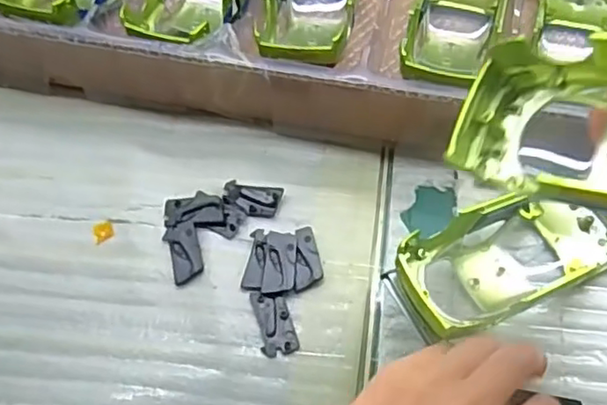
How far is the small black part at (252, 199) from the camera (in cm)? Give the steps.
Endpoints: (222, 194), (280, 204)
Physical size ≈ 3.3 cm
Size in the image = sqrt((280 - 222)^2 + (204 - 194)^2) = 59 px
Focal length ≈ 620 px
Depth = focal length * physical size / size in the image = 620 * 3.3 / 59 = 34.7 cm
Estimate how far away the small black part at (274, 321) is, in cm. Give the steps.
Endpoints: (257, 292), (273, 358)
Physical size ≈ 3.5 cm
Size in the image = sqrt((273 - 257)^2 + (358 - 292)^2) = 68 px
Depth = focal length * physical size / size in the image = 620 * 3.5 / 68 = 31.9 cm
